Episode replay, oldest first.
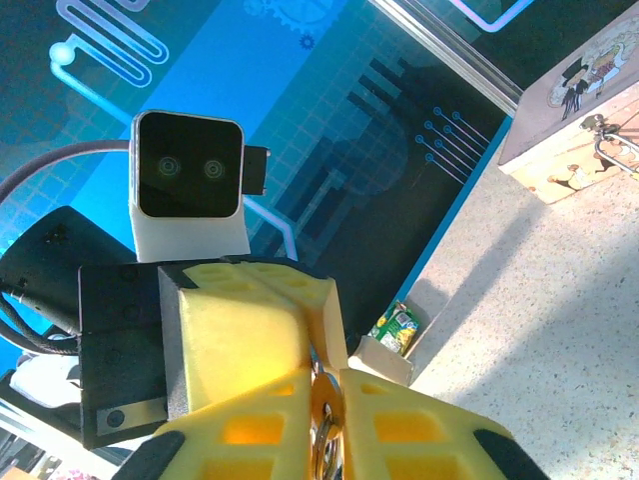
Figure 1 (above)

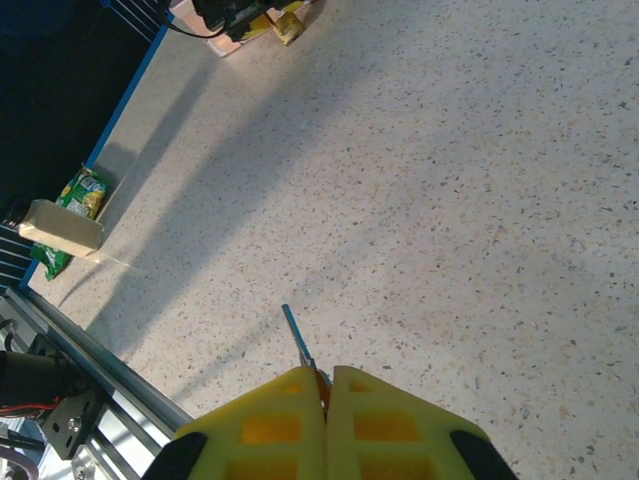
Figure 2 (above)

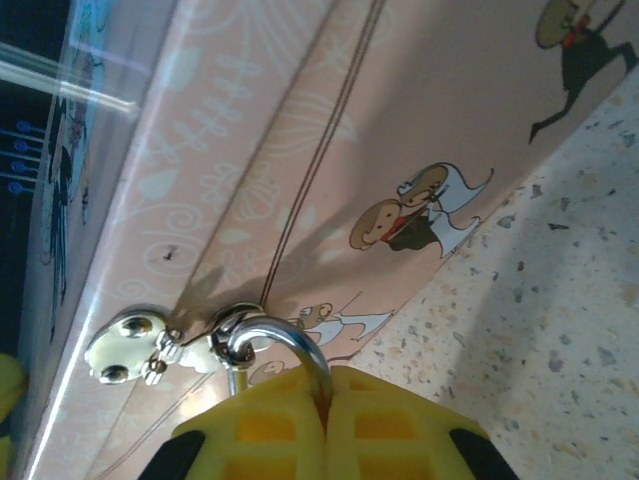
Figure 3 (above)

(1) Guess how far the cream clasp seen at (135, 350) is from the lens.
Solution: It's roughly 7.5 cm from the lens.
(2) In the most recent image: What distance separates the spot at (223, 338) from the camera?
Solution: 8.2 cm.
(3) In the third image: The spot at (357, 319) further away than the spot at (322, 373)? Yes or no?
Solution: Yes
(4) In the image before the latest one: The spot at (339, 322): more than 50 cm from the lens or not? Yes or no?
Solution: No
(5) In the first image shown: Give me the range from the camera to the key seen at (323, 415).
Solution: It's 8.2 cm away.
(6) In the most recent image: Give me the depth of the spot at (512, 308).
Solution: Close to 9.4 cm.
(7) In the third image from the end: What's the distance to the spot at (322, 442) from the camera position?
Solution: Approximately 7.9 cm.
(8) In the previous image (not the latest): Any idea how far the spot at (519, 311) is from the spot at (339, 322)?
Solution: About 11.6 cm, straight-line.
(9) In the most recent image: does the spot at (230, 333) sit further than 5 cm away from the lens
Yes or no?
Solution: Yes
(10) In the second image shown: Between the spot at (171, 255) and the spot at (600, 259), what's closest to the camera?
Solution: Going with the spot at (600, 259).
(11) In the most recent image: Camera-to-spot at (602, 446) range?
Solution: It's 7.7 cm away.
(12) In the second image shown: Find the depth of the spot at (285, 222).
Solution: 34.6 cm or so.
